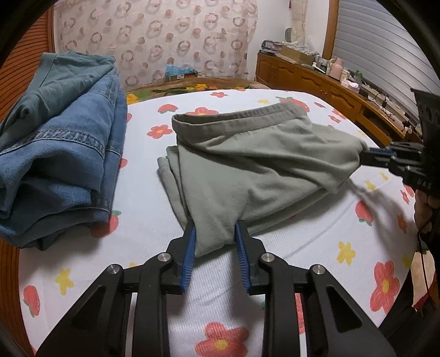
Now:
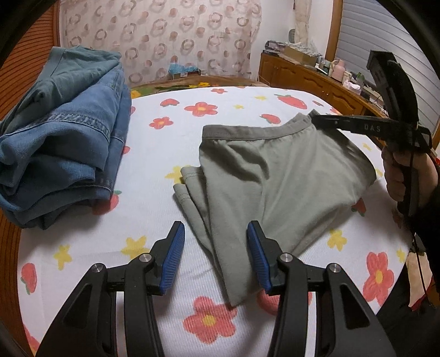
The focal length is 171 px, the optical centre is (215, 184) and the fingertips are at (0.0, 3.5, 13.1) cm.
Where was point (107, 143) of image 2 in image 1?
[101, 160]
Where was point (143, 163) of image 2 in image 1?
[143, 178]
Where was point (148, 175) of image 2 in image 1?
[148, 192]
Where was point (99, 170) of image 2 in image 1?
[94, 191]
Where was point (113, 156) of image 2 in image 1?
[109, 172]
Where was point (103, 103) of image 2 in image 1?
[96, 114]
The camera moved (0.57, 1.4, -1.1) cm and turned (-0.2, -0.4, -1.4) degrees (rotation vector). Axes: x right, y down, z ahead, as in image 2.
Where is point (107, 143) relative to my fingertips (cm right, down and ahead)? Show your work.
In image 1: (101, 160)
Lens distortion: too large to triangulate
Depth: about 12.4 cm
Right of the camera: about -9.4 cm
Down from the camera: about -3.6 cm
From the fingertips = (right, down, depth) - fingertips = (-9.4, -3.6, 12.4) - (0.0, 3.5, 13.1) = (-9.4, -7.1, -0.7) cm
Is that point where the fingertips would close? no
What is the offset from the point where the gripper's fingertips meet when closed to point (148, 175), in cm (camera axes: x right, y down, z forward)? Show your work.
In image 1: (148, 192)
Lens distortion: small
Without the rotation = (148, 192) rotated by (0.2, 0.4, 1.4) degrees = (149, 190)
Shift in y = 190 - 175 = 15 px
Pixels from centre = 190 - 184 = 6 px
Depth = (focal length * move down - pixels from centre * move ahead) / shift = (171 * 1.4 - 6 * (-1.1)) / 15 = (239.4 - (-6.6)) / 15 = 246 / 15 = 16.4 cm
Right of the camera: about -6.9 cm
Down from the camera: about -0.9 cm
From the fingertips = (right, down, depth) - fingertips = (-6.9, -0.9, 16.4) - (0.0, 3.5, 13.1) = (-6.9, -4.4, 3.3) cm
Is that point where the fingertips would close? no
